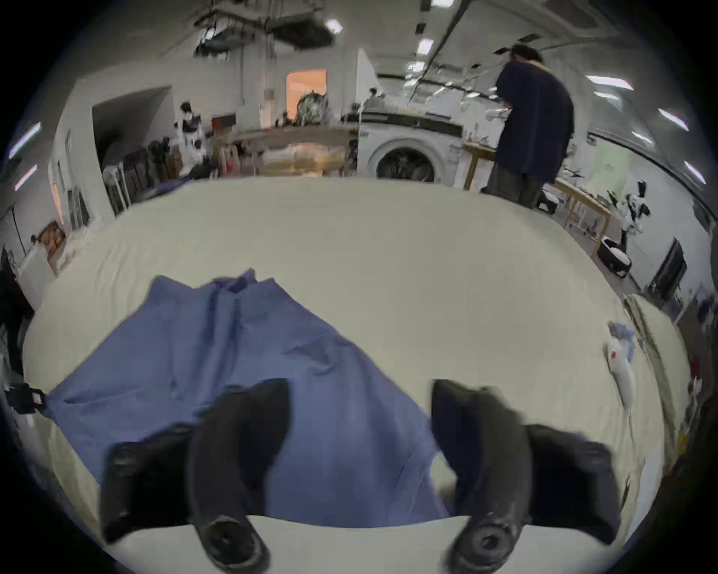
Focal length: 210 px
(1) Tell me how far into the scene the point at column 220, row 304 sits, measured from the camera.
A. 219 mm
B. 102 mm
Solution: A
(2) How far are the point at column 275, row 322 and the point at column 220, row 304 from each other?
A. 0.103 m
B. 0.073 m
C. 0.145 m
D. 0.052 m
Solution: B
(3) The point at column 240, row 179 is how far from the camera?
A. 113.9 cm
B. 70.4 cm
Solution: B
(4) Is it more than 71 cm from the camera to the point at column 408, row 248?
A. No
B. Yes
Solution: A
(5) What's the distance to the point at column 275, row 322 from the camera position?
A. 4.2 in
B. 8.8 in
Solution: B
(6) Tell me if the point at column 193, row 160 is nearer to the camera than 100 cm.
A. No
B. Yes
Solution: A
